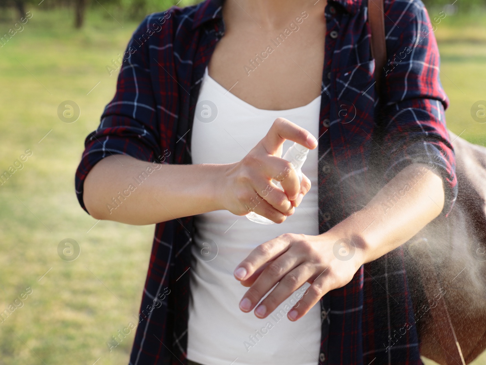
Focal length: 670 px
proximity winner the spray bottle at x=296, y=165 vs the rolled-up sleeve at x=124, y=116 - The spray bottle
3D dist the rolled-up sleeve at x=124, y=116 to the spray bottle at x=296, y=165 - 31.8 centimetres
more distant of the surface at x=363, y=231 / the surface at x=217, y=85 - The surface at x=217, y=85
the surface at x=221, y=122 camera depth - 106.2 centimetres
